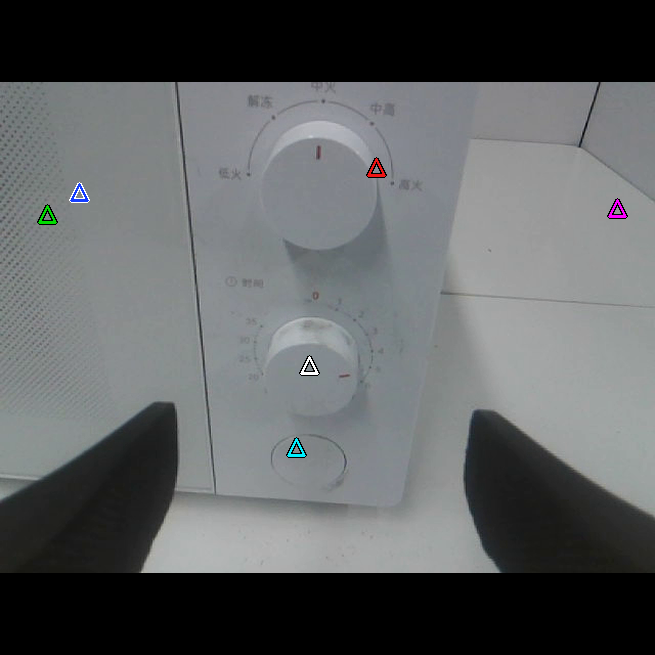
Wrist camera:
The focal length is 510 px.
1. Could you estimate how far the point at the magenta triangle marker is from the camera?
Approx. 68.6 cm.
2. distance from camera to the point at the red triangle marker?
Approx. 16.8 cm.
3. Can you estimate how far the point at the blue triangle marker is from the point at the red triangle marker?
Approx. 10.2 cm.
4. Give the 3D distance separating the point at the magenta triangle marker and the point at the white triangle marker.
Approx. 64.8 cm.
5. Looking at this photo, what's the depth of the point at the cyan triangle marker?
Approx. 23.9 cm.
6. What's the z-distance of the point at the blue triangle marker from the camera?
Approx. 17.7 cm.
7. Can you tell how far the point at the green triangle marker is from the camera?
Approx. 18.2 cm.
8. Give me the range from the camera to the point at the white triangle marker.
Approx. 19.2 cm.
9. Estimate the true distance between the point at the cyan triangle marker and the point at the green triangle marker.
Approx. 14.1 cm.
